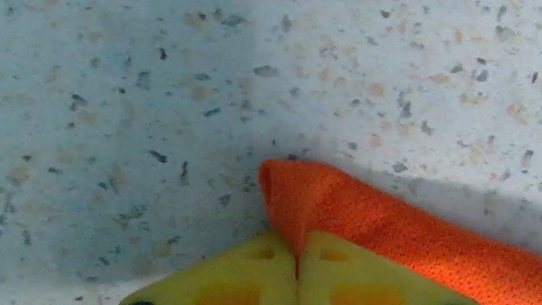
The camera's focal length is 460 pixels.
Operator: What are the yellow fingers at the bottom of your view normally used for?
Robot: They are normally used for gripping and holding things.
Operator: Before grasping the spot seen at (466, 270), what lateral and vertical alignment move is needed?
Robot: right 0.038 m / down 0.009 m
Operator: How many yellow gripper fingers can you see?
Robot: You can see two yellow gripper fingers.
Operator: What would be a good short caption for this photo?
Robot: Orange fabric at a gripper's yellow fingertips
